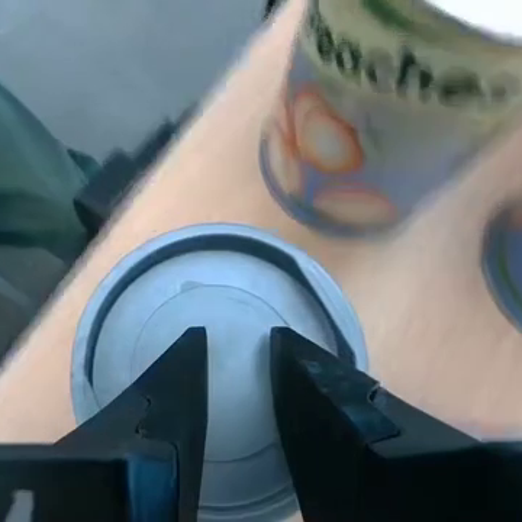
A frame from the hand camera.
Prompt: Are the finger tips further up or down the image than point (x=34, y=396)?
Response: up

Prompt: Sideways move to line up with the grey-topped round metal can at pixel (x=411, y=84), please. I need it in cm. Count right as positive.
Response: +3.4

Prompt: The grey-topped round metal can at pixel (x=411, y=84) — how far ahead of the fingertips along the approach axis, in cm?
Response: 1.0

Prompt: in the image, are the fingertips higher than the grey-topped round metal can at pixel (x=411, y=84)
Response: no

